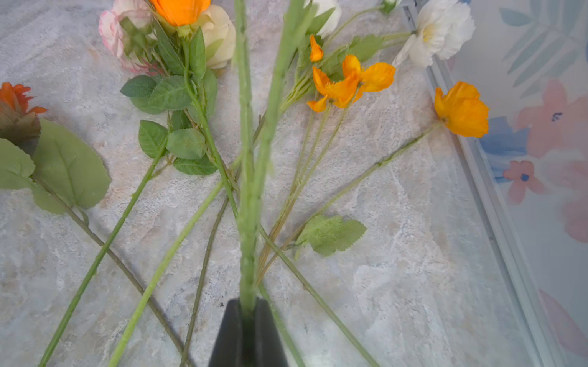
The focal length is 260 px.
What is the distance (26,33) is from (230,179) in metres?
0.33

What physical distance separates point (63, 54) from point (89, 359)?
12.82 inches

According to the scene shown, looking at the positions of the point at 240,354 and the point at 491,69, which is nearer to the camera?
the point at 240,354

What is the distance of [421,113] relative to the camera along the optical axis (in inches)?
13.23

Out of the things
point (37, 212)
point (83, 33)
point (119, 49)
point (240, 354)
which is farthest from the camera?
point (83, 33)

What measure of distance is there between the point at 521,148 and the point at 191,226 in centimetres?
35.3

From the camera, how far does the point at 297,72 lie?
12.02 inches

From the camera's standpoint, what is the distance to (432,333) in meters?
0.27

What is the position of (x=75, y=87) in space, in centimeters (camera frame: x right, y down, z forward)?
(-26.3, -10.7, 26.6)

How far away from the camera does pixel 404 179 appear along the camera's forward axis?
308 millimetres

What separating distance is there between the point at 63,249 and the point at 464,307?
1.285 ft

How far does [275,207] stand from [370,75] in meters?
0.16

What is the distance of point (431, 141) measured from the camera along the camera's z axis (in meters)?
0.33

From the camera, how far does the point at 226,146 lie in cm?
28.0

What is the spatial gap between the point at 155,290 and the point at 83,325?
68 millimetres

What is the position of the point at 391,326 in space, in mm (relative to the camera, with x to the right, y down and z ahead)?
(86, 122, 264)

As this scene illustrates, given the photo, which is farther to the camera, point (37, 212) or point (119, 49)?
point (119, 49)

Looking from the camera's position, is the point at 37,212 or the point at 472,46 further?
the point at 472,46

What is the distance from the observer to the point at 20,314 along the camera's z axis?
202mm

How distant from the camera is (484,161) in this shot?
34.9cm

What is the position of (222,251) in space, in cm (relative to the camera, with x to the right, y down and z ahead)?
(-7.2, 6.3, 25.0)

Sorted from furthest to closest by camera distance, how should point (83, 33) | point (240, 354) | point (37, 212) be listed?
1. point (83, 33)
2. point (37, 212)
3. point (240, 354)

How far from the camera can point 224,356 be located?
2.44 inches
